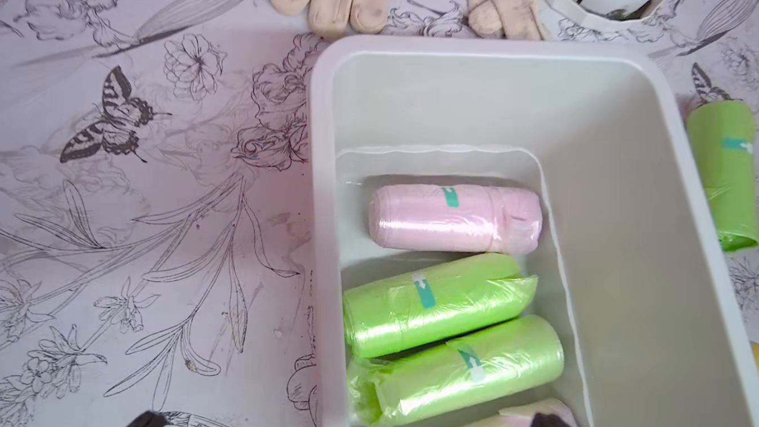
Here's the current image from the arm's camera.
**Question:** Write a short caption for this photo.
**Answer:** Colourful plastic rolls in a bin

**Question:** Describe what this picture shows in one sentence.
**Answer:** A pale plastic bin holding pink and green rolls of thin plastic sits on a surface printed with flowers and butterflies, with another green roll outside it on the right.

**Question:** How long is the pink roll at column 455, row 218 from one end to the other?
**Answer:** 5.4 inches

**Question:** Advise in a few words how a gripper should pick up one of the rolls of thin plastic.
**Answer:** Grip gently around its middle

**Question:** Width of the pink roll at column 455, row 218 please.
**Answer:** 2.0 inches

